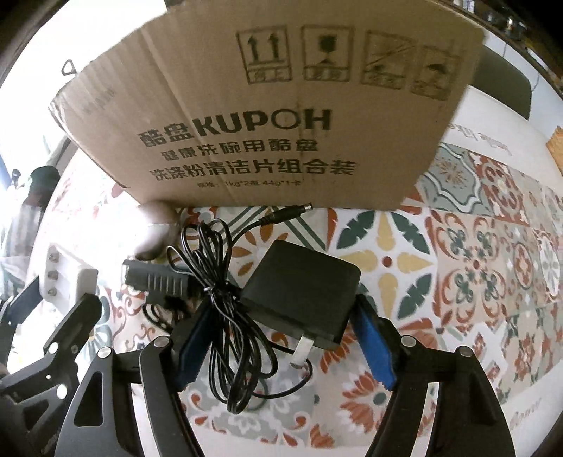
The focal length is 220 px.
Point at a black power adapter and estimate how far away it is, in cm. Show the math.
Pixel: (299, 291)
Edge pixels: (252, 274), (350, 311)
Size in pixels = sqrt((350 - 252)**2 + (311 - 274)**2) = 105 px
Actual size ~ 5.0 cm
Depth = focal length * actual size / size in pixels = 220 * 5.0 / 105 = 10.5 cm
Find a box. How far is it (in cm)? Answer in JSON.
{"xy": [223, 102], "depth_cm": 7.6}
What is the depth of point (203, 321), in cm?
8.9
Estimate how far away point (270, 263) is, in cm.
10.6
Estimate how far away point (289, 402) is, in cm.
11.6
